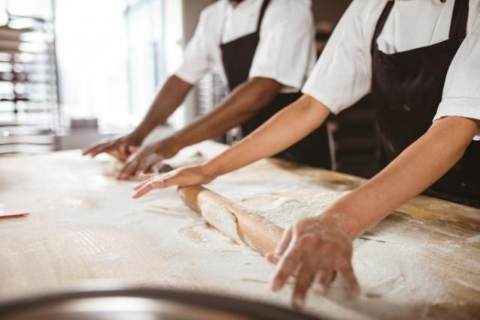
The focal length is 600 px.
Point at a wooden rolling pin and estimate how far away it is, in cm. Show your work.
Pixel: (245, 219)
Opposite edges: (180, 187), (277, 243)
Size in pixels = √((277 - 180)² + (243 - 187)²) = 112 px
Actual size ≈ 22.0 cm
Depth = focal length · actual size / size in pixels = 600 · 22.0 / 112 = 117.9 cm
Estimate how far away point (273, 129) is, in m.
1.567
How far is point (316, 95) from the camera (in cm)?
161.0
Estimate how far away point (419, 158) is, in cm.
113.4
